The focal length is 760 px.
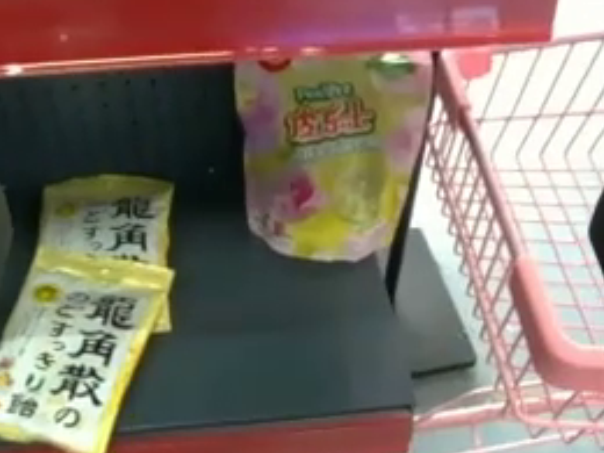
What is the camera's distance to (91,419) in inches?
23.43

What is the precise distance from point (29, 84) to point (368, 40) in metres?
0.462

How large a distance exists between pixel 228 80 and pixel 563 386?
0.417 metres

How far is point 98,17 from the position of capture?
12.38 inches

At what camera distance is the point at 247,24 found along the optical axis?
1.063ft

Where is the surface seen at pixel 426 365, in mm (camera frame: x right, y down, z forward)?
(188, 214, 1190)

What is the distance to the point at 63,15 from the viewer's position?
1.023 feet

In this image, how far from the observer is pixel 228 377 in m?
0.656

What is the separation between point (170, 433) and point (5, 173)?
0.330 m

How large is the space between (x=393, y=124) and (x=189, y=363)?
0.275 meters

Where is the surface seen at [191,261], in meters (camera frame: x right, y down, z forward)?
(-0.106, 0.034, 0.733)

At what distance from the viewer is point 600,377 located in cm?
43.9

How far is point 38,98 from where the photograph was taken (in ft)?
2.327

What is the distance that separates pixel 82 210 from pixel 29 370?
7.29 inches

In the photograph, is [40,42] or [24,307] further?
[24,307]

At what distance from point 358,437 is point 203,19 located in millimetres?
430

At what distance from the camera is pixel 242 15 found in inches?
12.67

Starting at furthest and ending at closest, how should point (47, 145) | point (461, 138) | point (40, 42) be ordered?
point (47, 145), point (461, 138), point (40, 42)

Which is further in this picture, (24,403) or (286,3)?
(24,403)

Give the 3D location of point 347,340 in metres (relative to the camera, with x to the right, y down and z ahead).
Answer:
(0.040, 0.102, 0.687)

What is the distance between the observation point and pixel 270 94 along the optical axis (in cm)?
67.2

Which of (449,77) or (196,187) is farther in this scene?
(196,187)

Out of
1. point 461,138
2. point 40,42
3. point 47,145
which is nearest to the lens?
point 40,42
